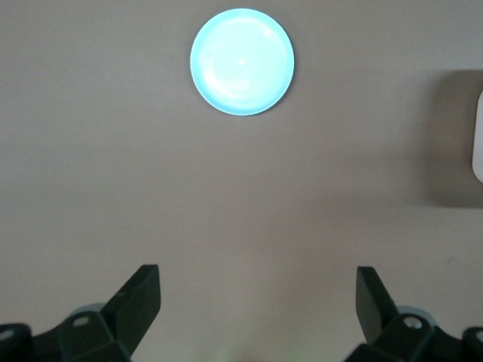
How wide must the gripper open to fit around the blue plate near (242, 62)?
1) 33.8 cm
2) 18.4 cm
2
